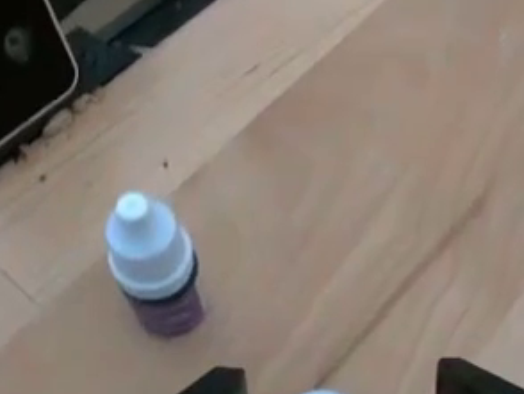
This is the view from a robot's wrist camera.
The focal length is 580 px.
In reality, the white cap at (148, 241) is 17 millimetres wide.
The depth of the white cap at (148, 241) is 113 millimetres.
